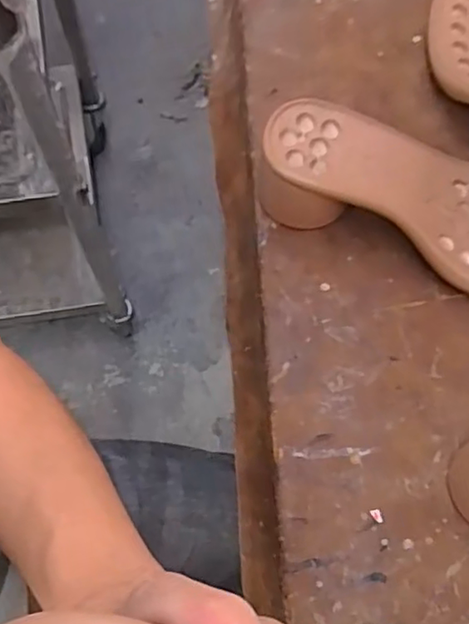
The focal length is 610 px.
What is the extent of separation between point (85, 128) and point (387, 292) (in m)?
0.944

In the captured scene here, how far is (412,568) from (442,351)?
0.481ft

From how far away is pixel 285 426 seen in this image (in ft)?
1.302

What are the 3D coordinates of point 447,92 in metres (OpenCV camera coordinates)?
(0.153, -0.148, 0.494)

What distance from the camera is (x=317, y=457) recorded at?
38.8 centimetres

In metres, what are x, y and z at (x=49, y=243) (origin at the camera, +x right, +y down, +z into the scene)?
(-0.297, -0.096, 1.039)

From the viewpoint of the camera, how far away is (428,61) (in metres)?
0.507

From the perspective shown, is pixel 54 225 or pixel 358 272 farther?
pixel 54 225

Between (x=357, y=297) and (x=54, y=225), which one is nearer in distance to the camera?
(x=357, y=297)

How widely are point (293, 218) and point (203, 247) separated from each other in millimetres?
789

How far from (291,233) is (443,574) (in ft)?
0.823

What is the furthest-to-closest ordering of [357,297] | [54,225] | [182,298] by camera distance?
[182,298] → [54,225] → [357,297]

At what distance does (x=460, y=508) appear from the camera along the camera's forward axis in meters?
0.373

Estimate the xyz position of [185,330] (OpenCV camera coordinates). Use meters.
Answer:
(-0.091, 0.045, 1.174)

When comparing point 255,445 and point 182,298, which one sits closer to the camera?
point 255,445

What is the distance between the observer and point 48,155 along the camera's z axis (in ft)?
2.332

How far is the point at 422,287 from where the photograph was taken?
0.438m

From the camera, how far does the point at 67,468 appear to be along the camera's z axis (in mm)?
296

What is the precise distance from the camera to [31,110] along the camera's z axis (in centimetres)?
65.4

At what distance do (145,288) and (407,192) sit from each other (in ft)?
2.693

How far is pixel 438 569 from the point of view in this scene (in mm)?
357

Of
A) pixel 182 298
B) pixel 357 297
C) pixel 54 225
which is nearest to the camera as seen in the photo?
pixel 357 297

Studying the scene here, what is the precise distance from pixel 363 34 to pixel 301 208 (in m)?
0.152
